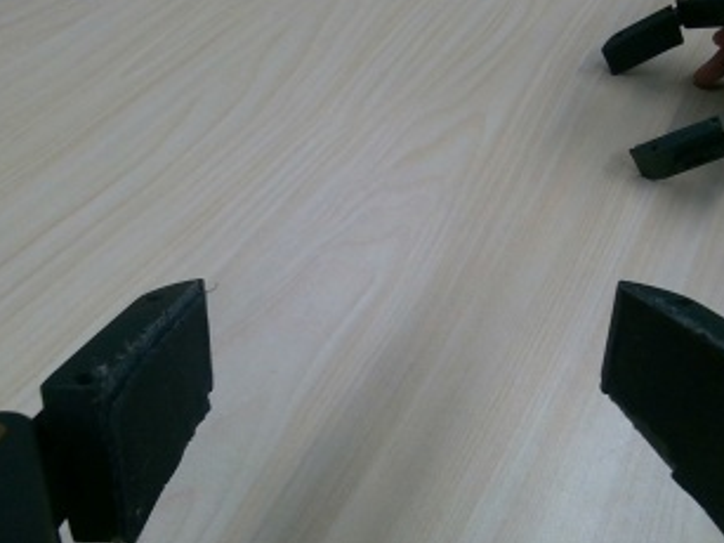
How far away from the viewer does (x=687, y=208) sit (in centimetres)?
26.6

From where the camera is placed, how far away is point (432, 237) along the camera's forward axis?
0.814 feet

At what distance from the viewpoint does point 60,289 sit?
224mm

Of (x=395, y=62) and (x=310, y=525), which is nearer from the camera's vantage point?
(x=310, y=525)

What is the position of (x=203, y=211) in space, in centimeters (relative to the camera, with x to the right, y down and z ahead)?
(-7.7, -2.9, 24.9)

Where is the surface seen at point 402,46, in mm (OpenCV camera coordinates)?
(25, -142, 322)

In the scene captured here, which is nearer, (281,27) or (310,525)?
(310,525)

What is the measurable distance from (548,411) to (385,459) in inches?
2.74

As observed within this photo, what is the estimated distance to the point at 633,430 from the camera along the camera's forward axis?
8.07 inches

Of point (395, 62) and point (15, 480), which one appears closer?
point (15, 480)

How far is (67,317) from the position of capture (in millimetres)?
217

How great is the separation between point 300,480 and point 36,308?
0.445ft

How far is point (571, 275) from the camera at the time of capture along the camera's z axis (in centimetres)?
24.2

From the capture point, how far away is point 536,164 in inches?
10.91

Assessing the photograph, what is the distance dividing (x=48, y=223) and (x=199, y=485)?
0.477 ft

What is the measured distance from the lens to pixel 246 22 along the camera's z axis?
32.7 cm

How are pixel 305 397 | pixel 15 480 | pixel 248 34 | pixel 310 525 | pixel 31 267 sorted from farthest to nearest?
pixel 248 34, pixel 31 267, pixel 305 397, pixel 310 525, pixel 15 480

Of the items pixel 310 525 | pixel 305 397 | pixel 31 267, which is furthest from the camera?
pixel 31 267

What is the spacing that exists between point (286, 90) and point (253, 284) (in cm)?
12.8

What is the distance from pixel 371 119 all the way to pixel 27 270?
0.19m

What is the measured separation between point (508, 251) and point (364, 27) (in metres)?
0.18

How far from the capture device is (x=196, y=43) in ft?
1.03

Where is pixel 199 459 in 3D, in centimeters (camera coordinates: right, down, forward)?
(-6.1, 7.0, 19.1)
